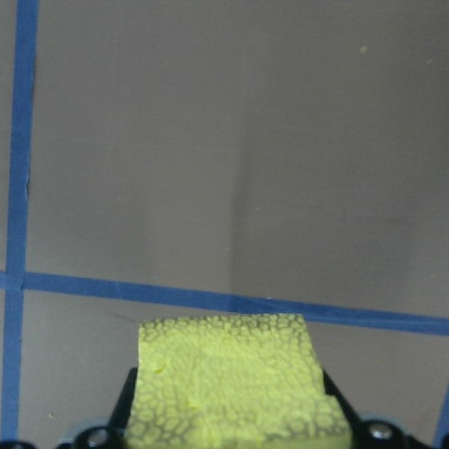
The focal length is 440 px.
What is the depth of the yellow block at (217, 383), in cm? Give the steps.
Real size ≈ 5.6 cm
Opposite edges: (136, 383), (322, 383)
Size in pixels = 322 − 136 = 186 px
Depth = focal length × real size / size in pixels = 440 × 5.6 / 186 = 13.2 cm
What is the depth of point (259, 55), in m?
0.206
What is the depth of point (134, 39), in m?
0.207
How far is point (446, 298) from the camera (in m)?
0.228
